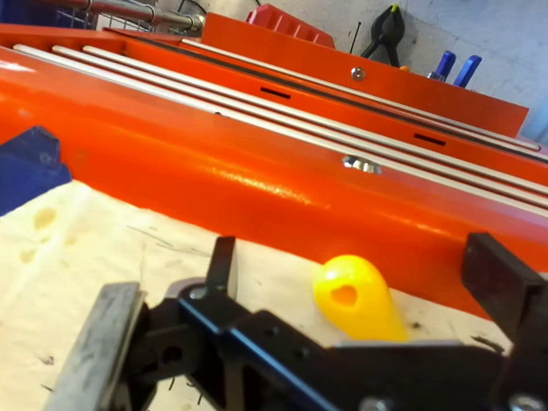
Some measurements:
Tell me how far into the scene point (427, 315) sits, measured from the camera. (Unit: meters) 0.176 m
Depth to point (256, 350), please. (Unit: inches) 3.4 in
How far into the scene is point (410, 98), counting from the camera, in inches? 26.8 in
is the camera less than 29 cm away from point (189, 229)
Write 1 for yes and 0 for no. 1
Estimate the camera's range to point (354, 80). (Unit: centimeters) 68.8 cm
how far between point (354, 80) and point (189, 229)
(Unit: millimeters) 574 mm
